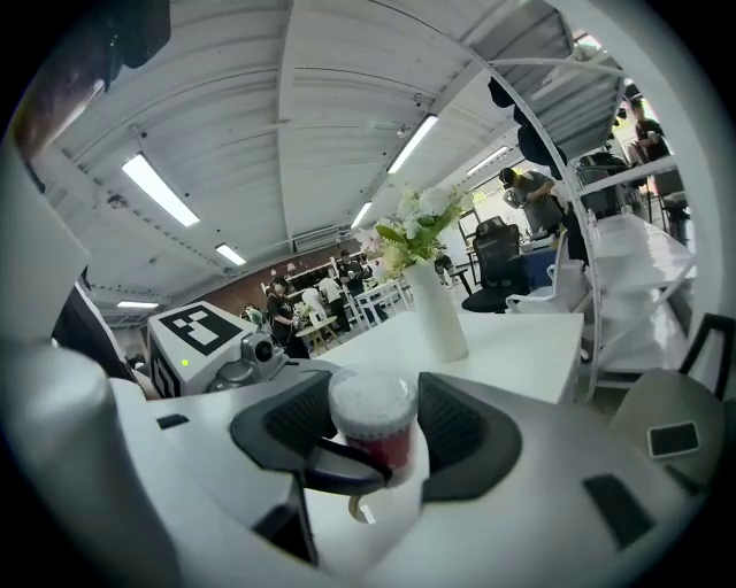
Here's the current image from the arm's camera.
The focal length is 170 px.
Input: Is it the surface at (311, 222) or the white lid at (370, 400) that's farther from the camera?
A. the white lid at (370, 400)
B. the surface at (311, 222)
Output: B
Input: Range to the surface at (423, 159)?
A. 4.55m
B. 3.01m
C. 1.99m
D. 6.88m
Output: B
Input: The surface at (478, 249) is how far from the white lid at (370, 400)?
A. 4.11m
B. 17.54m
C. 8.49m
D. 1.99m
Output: D
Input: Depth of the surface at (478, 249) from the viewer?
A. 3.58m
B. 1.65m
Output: B
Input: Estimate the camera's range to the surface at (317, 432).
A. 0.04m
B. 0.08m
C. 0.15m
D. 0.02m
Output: B
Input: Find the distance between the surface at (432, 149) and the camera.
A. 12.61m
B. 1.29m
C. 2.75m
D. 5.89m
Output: C
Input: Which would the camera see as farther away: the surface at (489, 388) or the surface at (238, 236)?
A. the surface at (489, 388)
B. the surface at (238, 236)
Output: B
